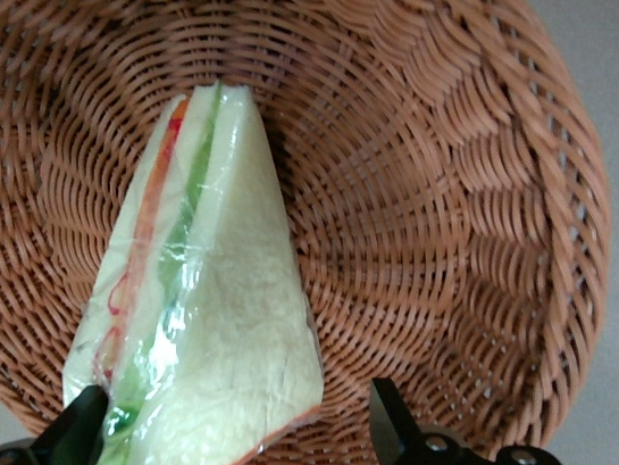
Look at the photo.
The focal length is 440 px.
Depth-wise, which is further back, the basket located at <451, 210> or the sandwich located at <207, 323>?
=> the basket
